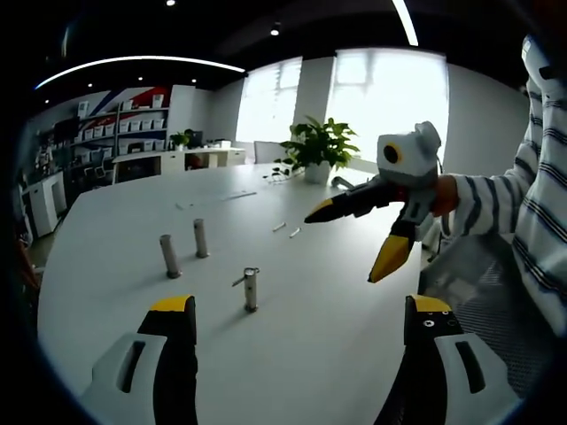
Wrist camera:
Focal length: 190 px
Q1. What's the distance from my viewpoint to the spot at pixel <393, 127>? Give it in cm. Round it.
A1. 208

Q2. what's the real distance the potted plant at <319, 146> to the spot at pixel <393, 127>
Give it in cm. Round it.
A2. 188

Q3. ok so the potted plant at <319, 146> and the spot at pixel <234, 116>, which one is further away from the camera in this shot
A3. spot at pixel <234, 116>

